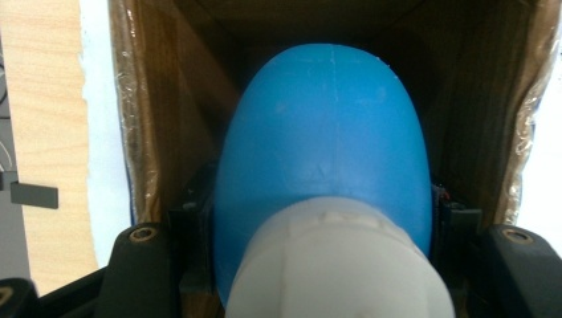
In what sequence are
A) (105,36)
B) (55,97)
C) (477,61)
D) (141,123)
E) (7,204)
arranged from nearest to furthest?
(141,123), (477,61), (105,36), (55,97), (7,204)

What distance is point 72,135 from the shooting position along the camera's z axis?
0.259 metres

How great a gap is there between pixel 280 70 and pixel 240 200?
0.117ft

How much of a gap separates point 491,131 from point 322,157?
4.9cm

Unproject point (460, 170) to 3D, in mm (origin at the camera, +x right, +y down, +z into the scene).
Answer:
(47, 3, 76)

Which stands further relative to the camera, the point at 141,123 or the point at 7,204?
the point at 7,204

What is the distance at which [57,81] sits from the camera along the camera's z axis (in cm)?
24.9

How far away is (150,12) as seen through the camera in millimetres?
74

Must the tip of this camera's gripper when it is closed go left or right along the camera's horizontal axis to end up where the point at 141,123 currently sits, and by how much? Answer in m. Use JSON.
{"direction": "left", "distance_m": 0.039}

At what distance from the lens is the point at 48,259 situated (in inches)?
11.27

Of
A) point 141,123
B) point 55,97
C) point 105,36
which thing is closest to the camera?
point 141,123

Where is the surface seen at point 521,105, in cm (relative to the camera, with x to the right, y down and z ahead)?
(5.2, -1.2, 6.1)

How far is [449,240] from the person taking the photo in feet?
0.245

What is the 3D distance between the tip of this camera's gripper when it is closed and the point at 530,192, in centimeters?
23.2

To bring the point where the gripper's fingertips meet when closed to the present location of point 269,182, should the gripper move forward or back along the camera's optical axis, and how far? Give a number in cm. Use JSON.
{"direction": "back", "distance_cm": 4.3}

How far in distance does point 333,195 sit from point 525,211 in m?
0.259

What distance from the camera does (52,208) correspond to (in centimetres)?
27.4

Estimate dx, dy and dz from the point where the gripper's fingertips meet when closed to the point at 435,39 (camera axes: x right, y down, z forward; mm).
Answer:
(52, -56, 1)

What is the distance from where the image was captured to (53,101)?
0.832 feet

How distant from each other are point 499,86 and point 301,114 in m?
0.054

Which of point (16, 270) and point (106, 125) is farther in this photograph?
point (16, 270)

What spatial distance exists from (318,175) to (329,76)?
0.084ft

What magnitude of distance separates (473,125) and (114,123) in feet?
0.834

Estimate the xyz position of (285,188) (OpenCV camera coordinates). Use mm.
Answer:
(1, 7, 69)

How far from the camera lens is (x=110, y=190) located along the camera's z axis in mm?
252

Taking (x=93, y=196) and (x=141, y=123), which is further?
(x=93, y=196)

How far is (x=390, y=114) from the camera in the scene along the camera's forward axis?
7.4 centimetres
